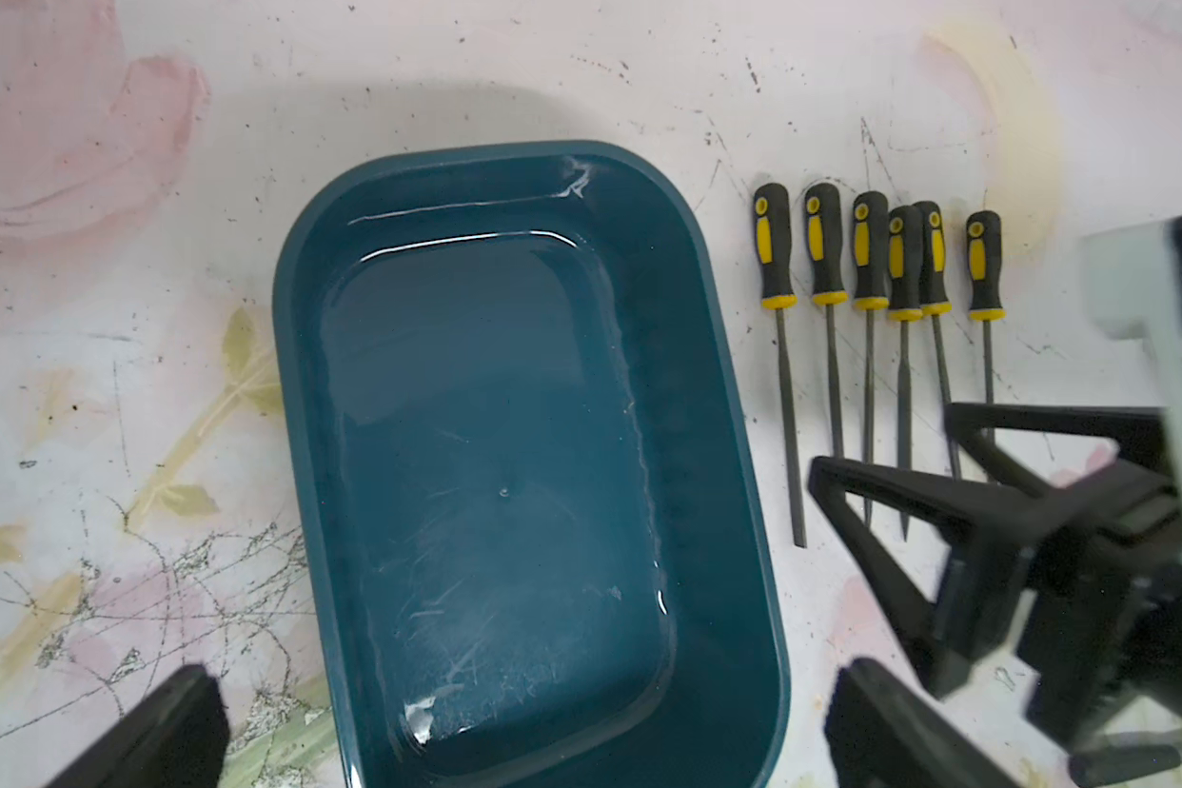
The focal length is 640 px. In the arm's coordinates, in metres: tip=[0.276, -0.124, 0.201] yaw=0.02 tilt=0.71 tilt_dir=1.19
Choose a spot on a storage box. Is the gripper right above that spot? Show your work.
Storage box: pixel (496, 473)
Where the gripper would land: (388, 548)
Gap right in the image: about 0.046 m
Gap up in the image: about 0.027 m
Image right, in the arm's axes = (cos(yaw), sin(yaw)) = (cos(0.02), sin(0.02)) = (1.000, 0.020)
Image up, in the arm's axes = (-sin(yaw), cos(yaw)) = (-0.020, 1.000)
Move = gap right * image right + gap up * image up = 0.046 * (1.000, 0.020) + 0.027 * (-0.020, 1.000) = (0.045, 0.028) m
Goal = tip + move = (0.276, -0.124) + (0.045, 0.028) = (0.321, -0.096) m
Length of the move = sqrt(0.045^2 + 0.028^2) = 0.053 m
Lined up (within 0.02 m)? 0.053 >= 0.02, so no
